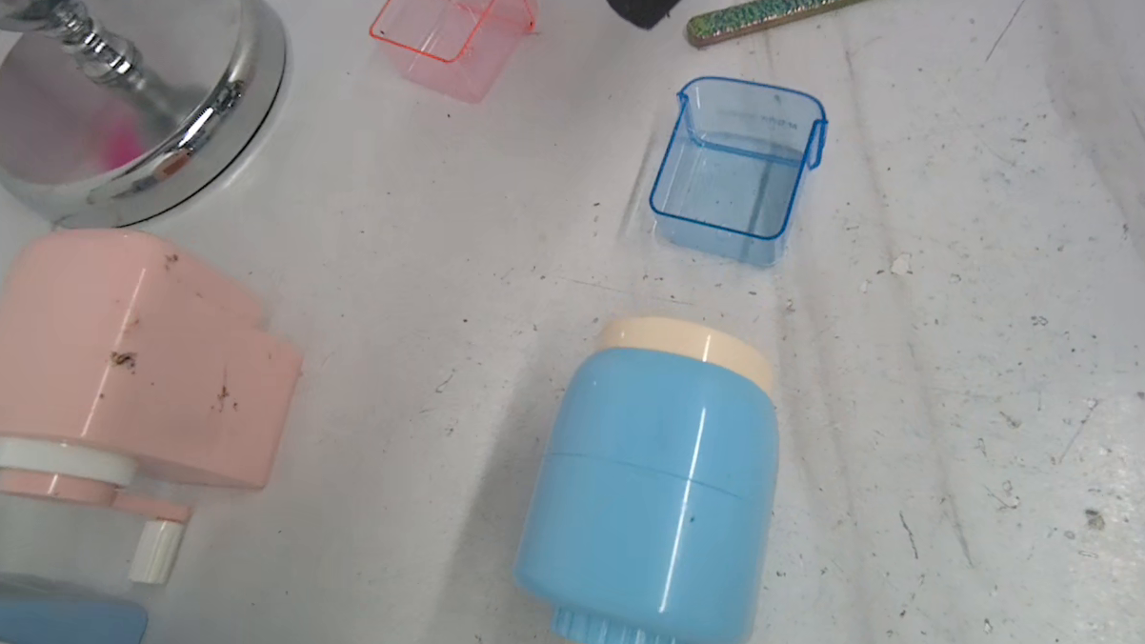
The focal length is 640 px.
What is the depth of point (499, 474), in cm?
22.4
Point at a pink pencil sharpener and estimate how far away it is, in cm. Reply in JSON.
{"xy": [130, 373], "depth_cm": 18.0}
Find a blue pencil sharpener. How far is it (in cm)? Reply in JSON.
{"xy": [643, 540], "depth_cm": 12.8}
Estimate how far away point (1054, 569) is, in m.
0.19
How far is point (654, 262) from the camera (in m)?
0.25
